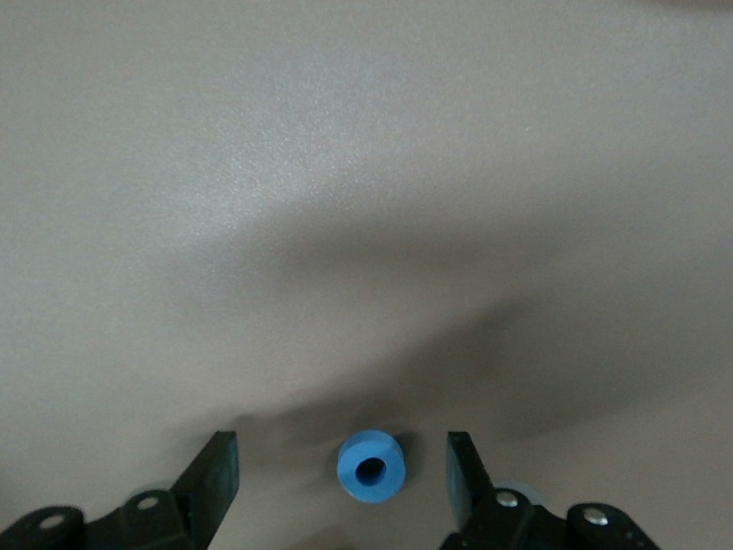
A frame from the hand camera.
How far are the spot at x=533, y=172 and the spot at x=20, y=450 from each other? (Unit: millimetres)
213 millimetres
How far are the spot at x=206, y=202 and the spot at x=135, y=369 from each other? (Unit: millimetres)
67 millimetres
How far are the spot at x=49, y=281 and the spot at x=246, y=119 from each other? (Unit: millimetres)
90 millimetres
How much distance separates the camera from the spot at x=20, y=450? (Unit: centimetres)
16.4 centimetres
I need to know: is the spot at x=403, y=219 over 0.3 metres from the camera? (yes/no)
no
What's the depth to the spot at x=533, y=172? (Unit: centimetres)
15.4 centimetres
